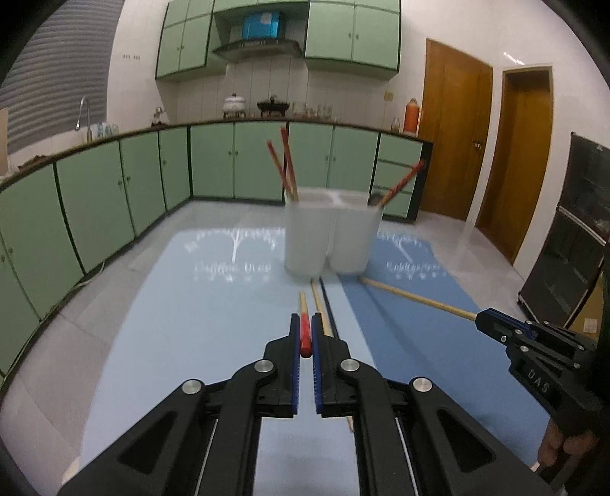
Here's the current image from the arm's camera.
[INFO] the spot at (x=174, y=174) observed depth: 1678 millimeters
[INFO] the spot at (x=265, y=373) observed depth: 70 millimeters
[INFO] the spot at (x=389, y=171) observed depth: 1728 millimeters
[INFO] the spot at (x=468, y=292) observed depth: 1192 millimeters
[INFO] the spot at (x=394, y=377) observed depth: 227 millimeters
